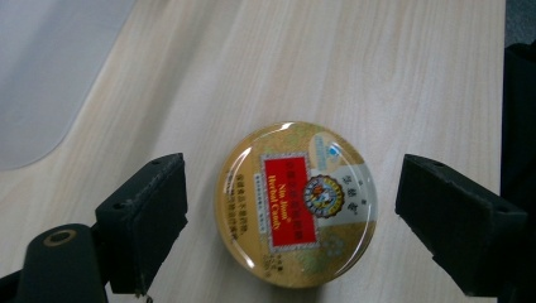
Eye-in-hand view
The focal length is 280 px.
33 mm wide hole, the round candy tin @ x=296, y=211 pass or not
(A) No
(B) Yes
A
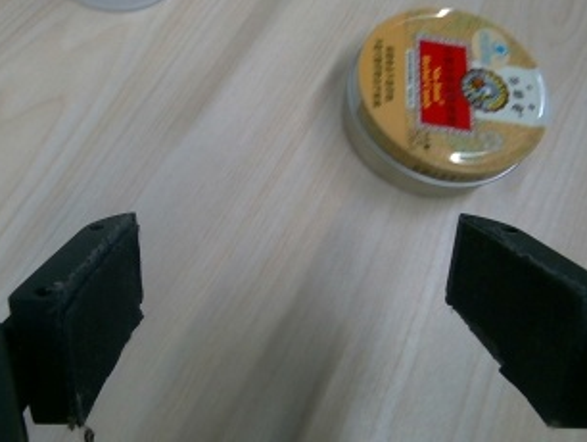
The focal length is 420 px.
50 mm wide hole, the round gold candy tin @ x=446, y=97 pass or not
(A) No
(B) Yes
A
